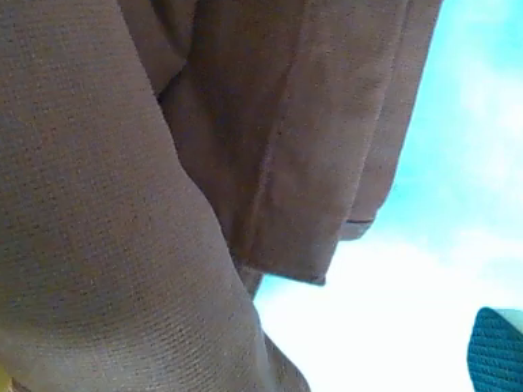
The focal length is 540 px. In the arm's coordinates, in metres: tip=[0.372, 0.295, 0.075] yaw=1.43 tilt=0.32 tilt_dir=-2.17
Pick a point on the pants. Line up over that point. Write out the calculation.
Pants: pixel (55, 210)
Spot straight below the gripper: (246, 334)
Gap right in the picture ≈ -0.017 m
Gap up in the picture ≈ 0.033 m
Picture right, in the arm's axes = (cos(yaw), sin(yaw)) = (cos(1.43), sin(1.43)) = (0.140, 0.990)
Picture up, in the arm's axes = (-sin(yaw), cos(yaw)) = (-0.990, 0.140)
Move = gap right * picture right + gap up * picture up = -0.017 * (0.140, 0.990) + 0.033 * (-0.990, 0.140) = (-0.035, -0.012) m
Goal = tip + move = (0.372, 0.295) + (-0.035, -0.012) = (0.337, 0.283) m
Length of the move = sqrt((-0.035)^2 + (-0.012)^2) = 0.037 m
Lined up before the move (within 0.02 m)? 0.037 >= 0.02, so no
